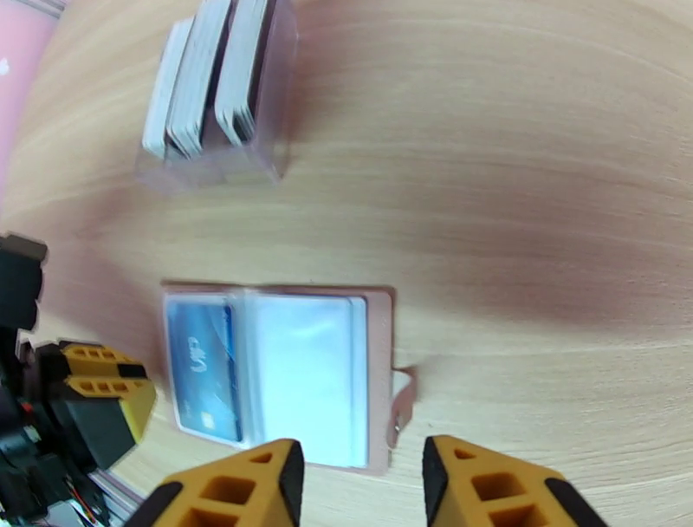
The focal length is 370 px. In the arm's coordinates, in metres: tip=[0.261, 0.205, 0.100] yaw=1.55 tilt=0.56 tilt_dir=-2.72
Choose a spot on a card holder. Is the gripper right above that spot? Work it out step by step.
Card holder: pixel (308, 348)
Spot straight below the gripper: (412, 372)
Gap right in the picture ≈ -0.054 m
Gap up in the picture ≈ 0.011 m
Picture right, in the arm's axes = (cos(yaw), sin(yaw)) = (cos(1.55), sin(1.55)) = (0.021, 1.000)
Picture up, in the arm's axes = (-sin(yaw), cos(yaw)) = (-1.000, 0.021)
Move = gap right × picture right + gap up × picture up = -0.054 × (0.021, 1.000) + 0.011 × (-1.000, 0.021) = (-0.012, -0.054) m
Goal = tip + move = (0.261, 0.205) + (-0.012, -0.054) = (0.249, 0.151) m
Distance to move = √((-0.012)² + (-0.054)²) = 0.055 m
Lined up (within 0.02 m)? 0.055 ≥ 0.02, so no
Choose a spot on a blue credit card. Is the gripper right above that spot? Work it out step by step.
Blue credit card: pixel (198, 324)
Spot straight below the gripper: (412, 372)
Gap right in the picture ≈ -0.124 m
Gap up in the picture ≈ 0.021 m
Picture right, in the arm's axes = (cos(yaw), sin(yaw)) = (cos(1.55), sin(1.55)) = (0.021, 1.000)
Picture up, in the arm's axes = (-sin(yaw), cos(yaw)) = (-1.000, 0.021)
Move = gap right × picture right + gap up × picture up = -0.124 × (0.021, 1.000) + 0.021 × (-1.000, 0.021) = (-0.024, -0.124) m
Goal = tip + move = (0.261, 0.205) + (-0.024, -0.124) = (0.237, 0.081) m
Distance to move = √((-0.024)² + (-0.124)²) = 0.126 m
Lined up (within 0.02 m)? 0.126 ≥ 0.02, so no
